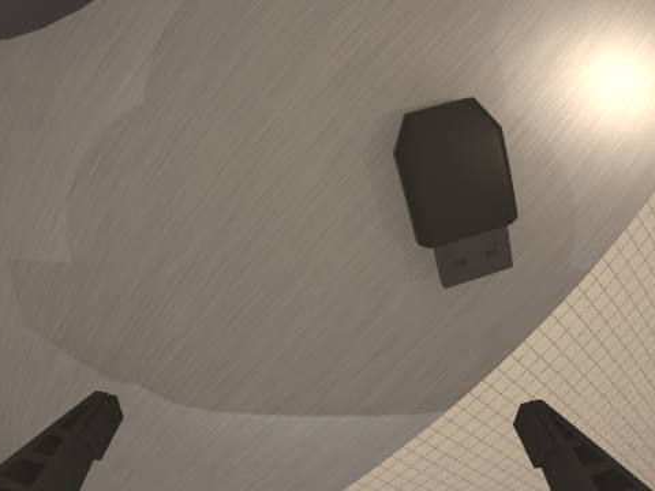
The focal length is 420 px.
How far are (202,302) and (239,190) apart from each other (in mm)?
24

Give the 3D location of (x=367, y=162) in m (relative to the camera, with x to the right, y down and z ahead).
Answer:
(0.007, -0.014, 0.072)

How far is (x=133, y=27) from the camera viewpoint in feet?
0.206

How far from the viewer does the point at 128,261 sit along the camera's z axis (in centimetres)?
7.7

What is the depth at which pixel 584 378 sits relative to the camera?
2.935ft

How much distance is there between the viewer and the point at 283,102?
2.69 inches

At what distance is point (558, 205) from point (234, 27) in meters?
0.070

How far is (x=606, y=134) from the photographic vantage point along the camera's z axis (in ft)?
0.230

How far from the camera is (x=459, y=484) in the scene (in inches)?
39.47

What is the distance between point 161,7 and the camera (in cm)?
6.2

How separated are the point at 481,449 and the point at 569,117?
1.108m

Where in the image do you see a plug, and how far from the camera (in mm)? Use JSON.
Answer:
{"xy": [457, 188], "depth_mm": 66}

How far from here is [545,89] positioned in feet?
0.222

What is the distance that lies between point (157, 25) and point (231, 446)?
9.4 centimetres

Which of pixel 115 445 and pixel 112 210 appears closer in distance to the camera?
pixel 112 210

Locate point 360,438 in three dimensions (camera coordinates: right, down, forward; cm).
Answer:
(0.8, 4.6, 9.3)
